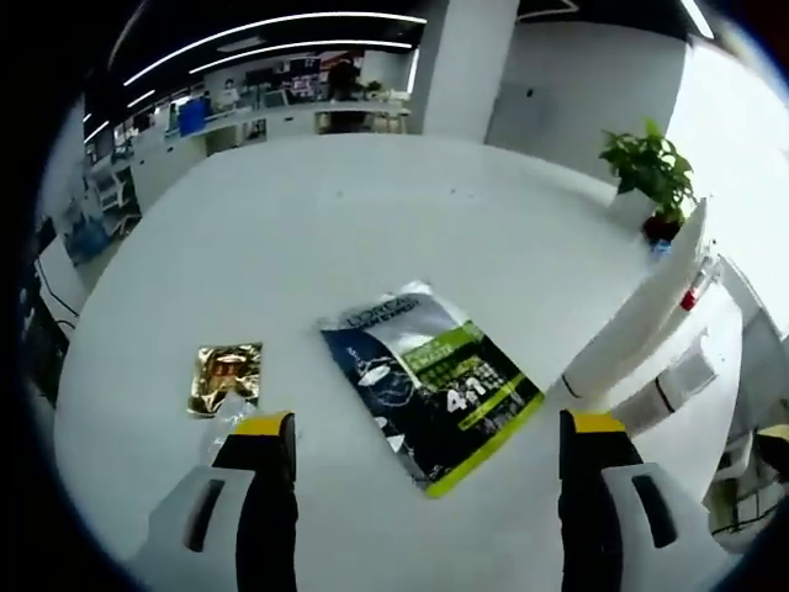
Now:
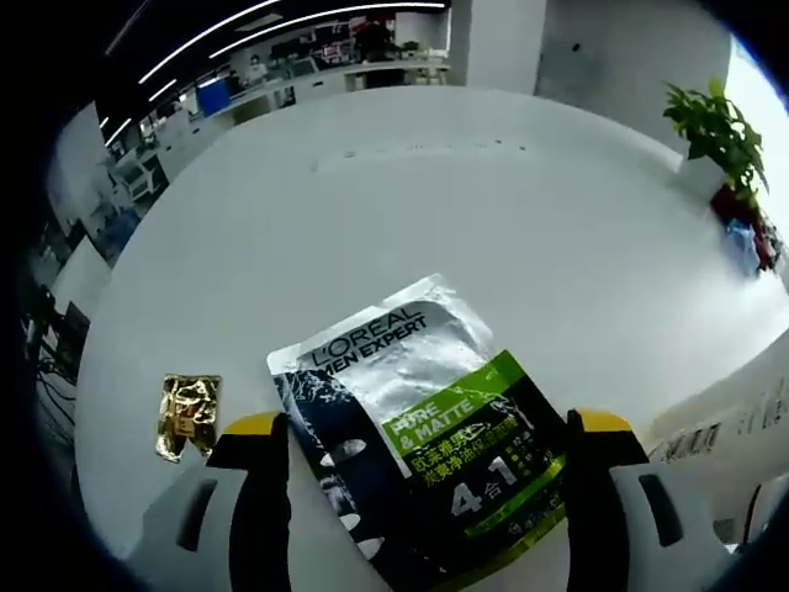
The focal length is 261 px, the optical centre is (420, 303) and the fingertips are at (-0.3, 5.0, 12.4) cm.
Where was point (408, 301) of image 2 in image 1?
[406, 292]
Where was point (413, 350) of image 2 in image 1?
[414, 318]
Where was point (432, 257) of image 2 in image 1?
[404, 266]
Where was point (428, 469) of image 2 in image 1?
[430, 381]
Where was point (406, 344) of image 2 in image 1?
[409, 315]
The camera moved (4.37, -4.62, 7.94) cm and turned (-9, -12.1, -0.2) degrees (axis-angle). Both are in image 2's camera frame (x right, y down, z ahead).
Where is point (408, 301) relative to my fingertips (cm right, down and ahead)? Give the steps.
Same point in image 1: (406, 292)
Lens distortion: small
Without the rotation = (406, 292) rotated by (9, 12.1, 0.2) degrees = (462, 250)
Shift in x = 462 - 408 = 54 px
Pixels from centre = 462 - 420 = 42 px
Depth = (focal length * move right - pixels from centre * move ahead) / shift = (261 * 4.37 - 42 * 7.94) / 54 = (1140.57 - 333.48) / 54 = 807.09 / 54 = 14.9 cm
Right of the camera = (x - centre x) * depth / focal length = (408 - 420) * 14.9 / 261 = -0.7 cm
Down from the camera = (y - centre y) * depth / focal length = (301 - 303) * 14.9 / 261 = -0.1 cm
From the fingertips = (right, down, depth) - fingertips = (-0.7, -0.1, 14.9) - (-0.3, 5.0, 12.4) = (-0.4, -5.1, 2.5) cm
Would closing now pinch that exact spot? no
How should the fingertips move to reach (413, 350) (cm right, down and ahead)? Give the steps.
Same point in image 1: (414, 318)
Lens distortion: small
Without the rotation = (414, 318) rotated by (9, 12.1, 0.2) degrees = (470, 277)
Shift in y = 277 - 350 = -73 px
Pixels from centre = 277 - 303 = -26 px
Depth = (focal length * move down - pixels from centre * move ahead) / shift = (261 * (-4.62) - (-26) * 7.94) / (-73) = (-1205.82 - (-206.44)) / (-73) = -999.38 / (-73) = 13.7 cm
Right of the camera = (x - centre x) * depth / focal length = (413 - 420) * 13.7 / 261 = -0.4 cm
Down from the camera = (y - centre y) * depth / focal length = (350 - 303) * 13.7 / 261 = 2.5 cm
From the fingertips = (right, down, depth) - fingertips = (-0.4, 2.5, 13.7) - (-0.3, 5.0, 12.4) = (-0.1, -2.5, 1.3) cm
Would closing now pinch that exact spot? no
